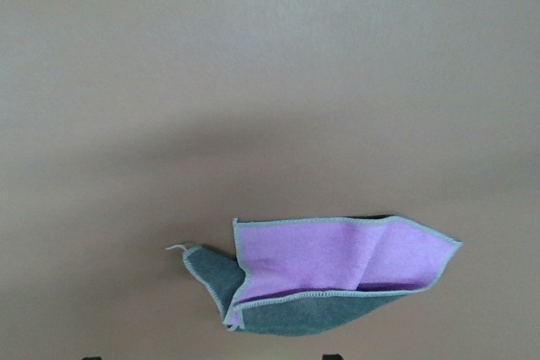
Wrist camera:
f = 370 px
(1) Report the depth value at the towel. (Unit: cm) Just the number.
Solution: 38.6
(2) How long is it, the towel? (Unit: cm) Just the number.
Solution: 25.1
